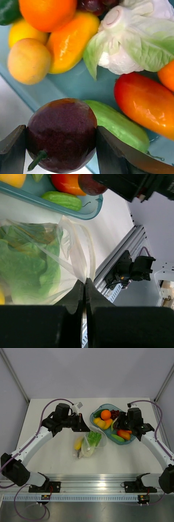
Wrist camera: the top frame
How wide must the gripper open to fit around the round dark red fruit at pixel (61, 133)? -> 4.8 centimeters
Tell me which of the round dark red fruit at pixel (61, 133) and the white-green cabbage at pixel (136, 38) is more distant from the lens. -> the white-green cabbage
